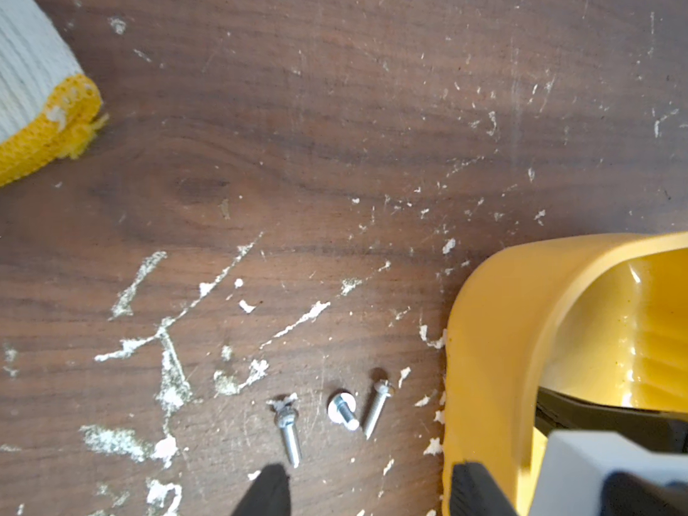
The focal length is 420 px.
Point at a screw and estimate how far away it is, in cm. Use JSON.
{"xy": [380, 385], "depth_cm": 18.4}
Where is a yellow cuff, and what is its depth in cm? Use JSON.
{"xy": [61, 132], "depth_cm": 12.2}
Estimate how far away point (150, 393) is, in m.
0.151
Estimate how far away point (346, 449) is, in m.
0.188
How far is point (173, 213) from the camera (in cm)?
14.6
